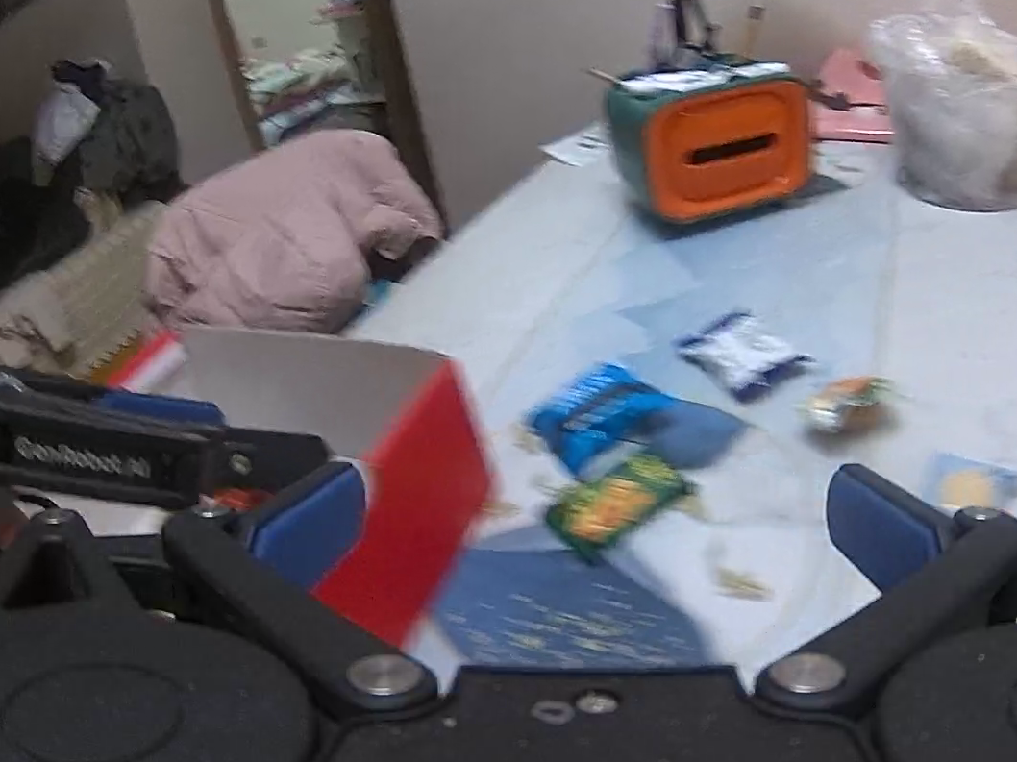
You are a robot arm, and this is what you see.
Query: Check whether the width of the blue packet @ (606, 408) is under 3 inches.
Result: yes
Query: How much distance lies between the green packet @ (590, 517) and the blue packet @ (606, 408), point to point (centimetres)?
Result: approx 8.1 centimetres
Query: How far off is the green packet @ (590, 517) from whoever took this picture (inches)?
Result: It's 16.2 inches away.
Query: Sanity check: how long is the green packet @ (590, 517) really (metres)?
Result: Around 0.079 metres long.
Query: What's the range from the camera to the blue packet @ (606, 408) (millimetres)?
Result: It's roughly 468 millimetres from the lens.
